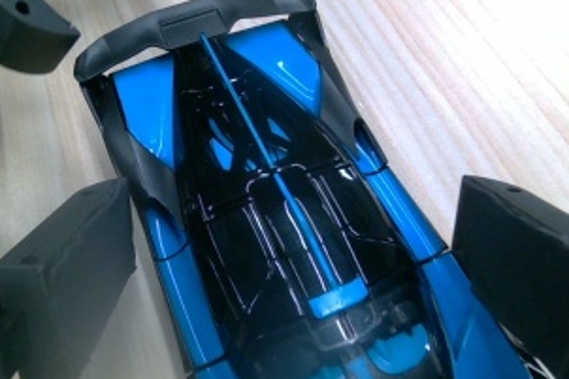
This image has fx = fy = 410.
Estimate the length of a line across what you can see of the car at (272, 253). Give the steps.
True size ~ 6.1 cm
Edge pixels: (172, 316), (396, 177)
Size in pixels = sqrt((396 - 172)**2 + (316 - 177)**2) = 264 px
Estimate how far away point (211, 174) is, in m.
0.094
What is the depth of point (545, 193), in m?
0.126
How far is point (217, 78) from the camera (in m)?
0.103
